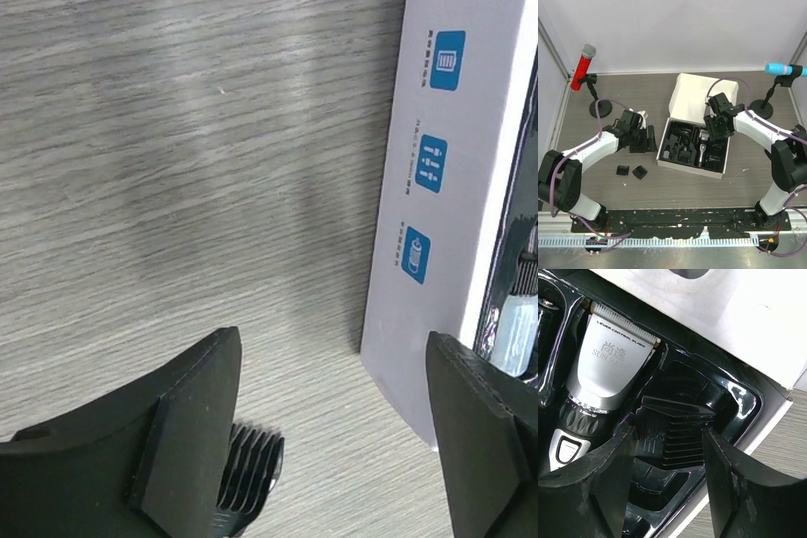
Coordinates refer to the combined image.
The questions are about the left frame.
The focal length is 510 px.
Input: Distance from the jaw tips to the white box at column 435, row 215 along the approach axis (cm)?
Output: ~3.0 centimeters
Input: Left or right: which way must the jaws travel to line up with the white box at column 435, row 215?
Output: Right
